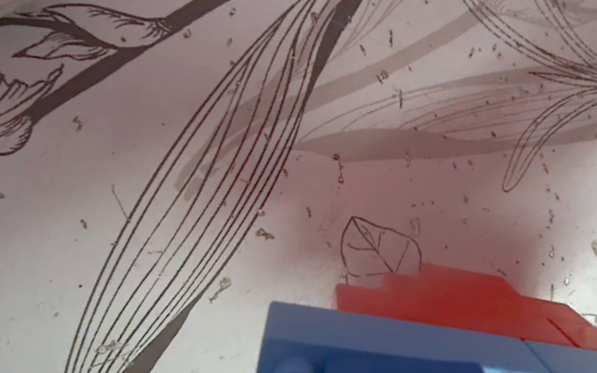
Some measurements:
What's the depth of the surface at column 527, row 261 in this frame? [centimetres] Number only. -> 18.2
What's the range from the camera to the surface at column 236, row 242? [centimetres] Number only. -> 18.8
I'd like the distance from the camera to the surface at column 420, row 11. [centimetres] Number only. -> 17.3
